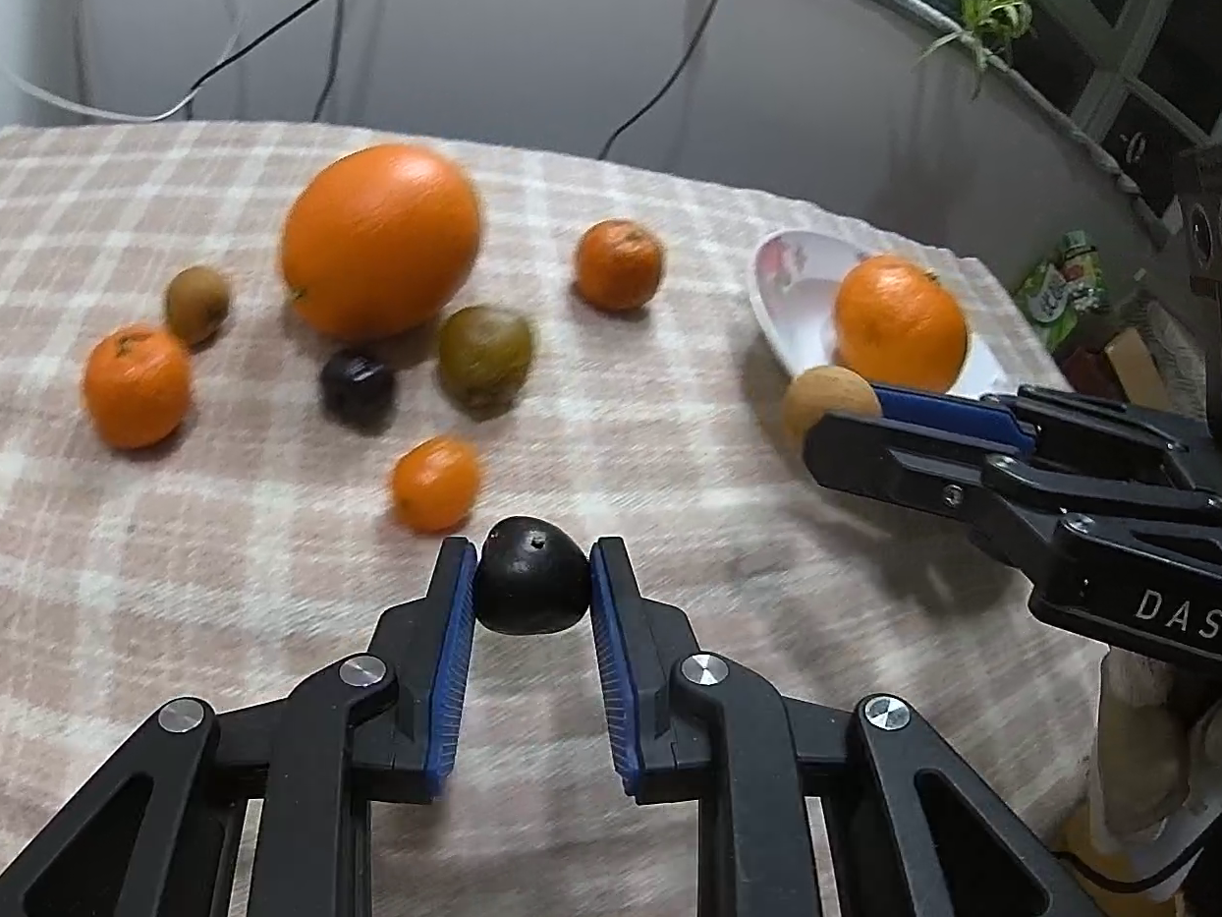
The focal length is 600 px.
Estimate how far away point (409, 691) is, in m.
0.07
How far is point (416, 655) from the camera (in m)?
0.08
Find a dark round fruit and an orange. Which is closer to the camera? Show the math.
Dark round fruit: at (531, 579), depth ≈ 10.8 cm
Orange: at (378, 246), depth ≈ 17.1 cm
Depths: 10.8 < 17.1
Closer: dark round fruit
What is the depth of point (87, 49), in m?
0.34
